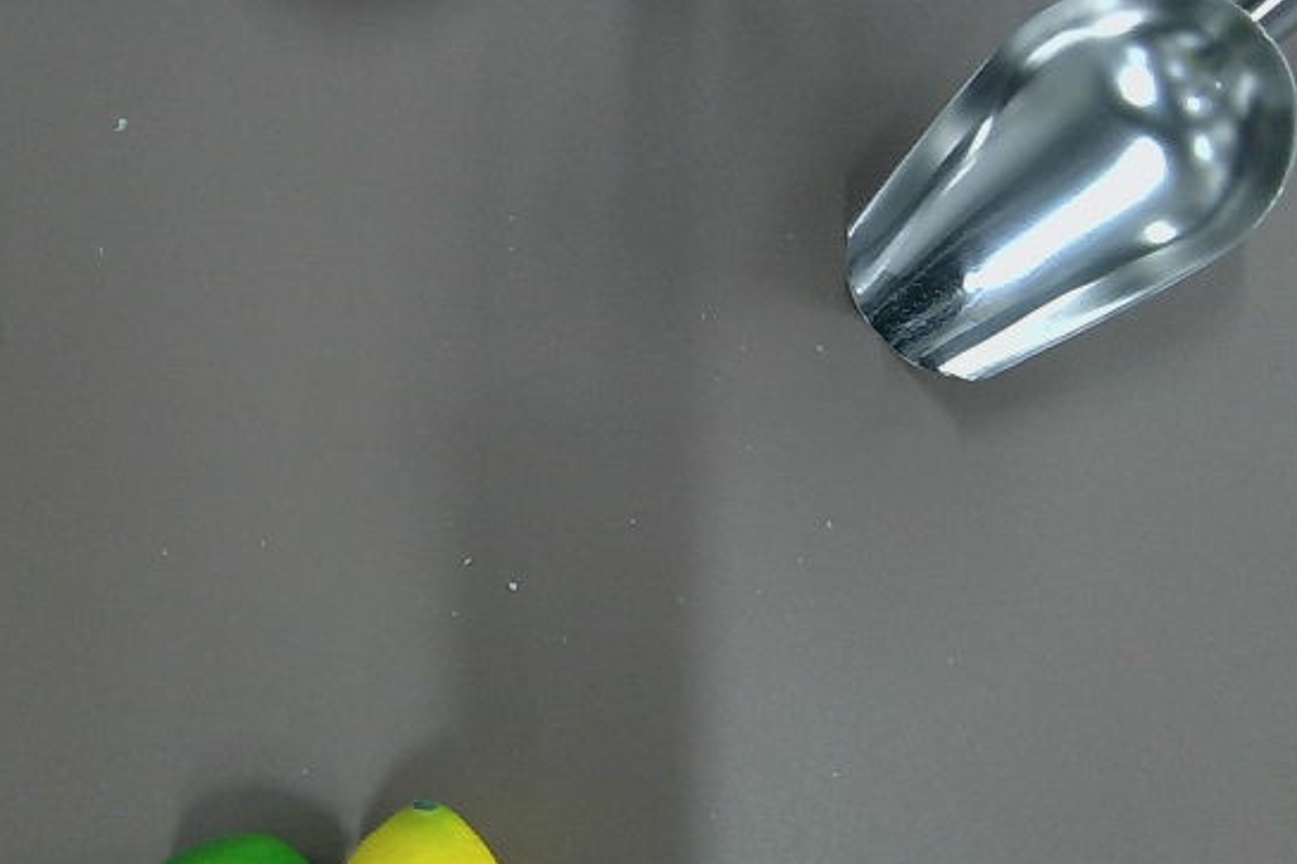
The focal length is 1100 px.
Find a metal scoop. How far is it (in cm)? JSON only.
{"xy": [1117, 146], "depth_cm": 36.5}
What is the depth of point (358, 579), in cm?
41.9
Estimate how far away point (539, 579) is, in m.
0.41
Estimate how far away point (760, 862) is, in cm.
38.7
